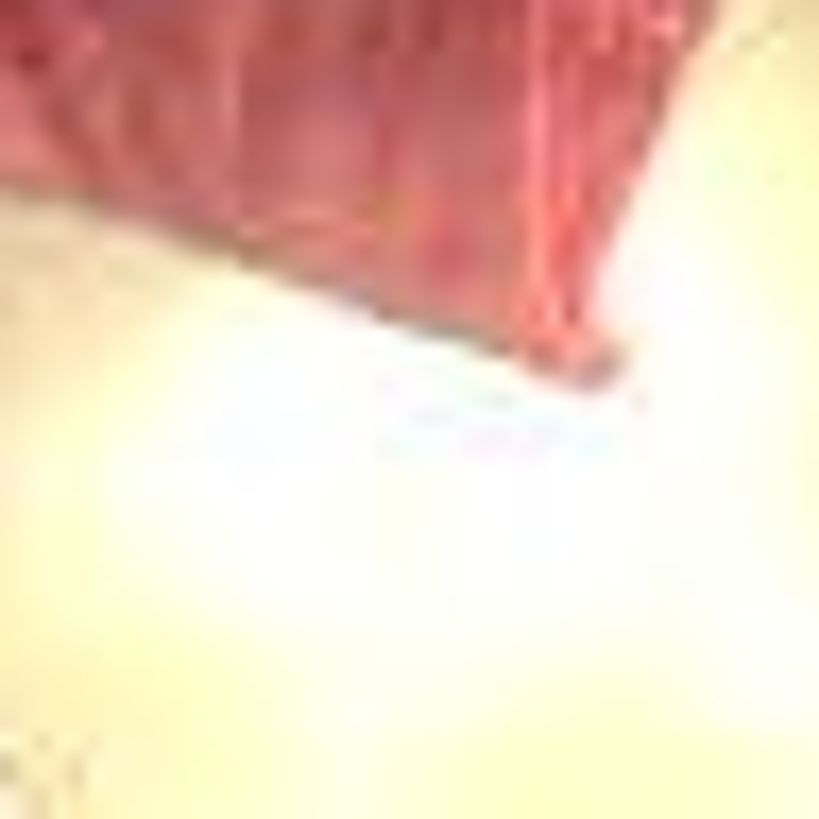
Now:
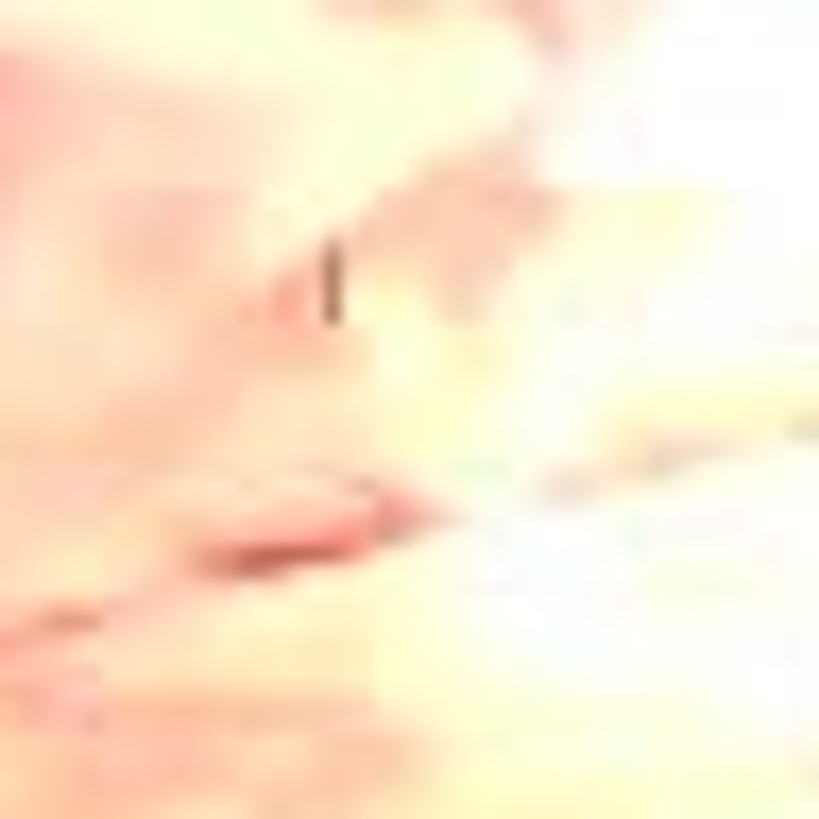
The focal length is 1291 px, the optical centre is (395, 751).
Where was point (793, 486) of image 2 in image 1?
out of view
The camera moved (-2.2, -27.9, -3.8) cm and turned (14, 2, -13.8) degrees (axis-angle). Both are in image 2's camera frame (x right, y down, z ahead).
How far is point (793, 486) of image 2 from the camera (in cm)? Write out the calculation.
Match in image 1: out of view, so can't triangulate
Depth ≈ 16.6 cm
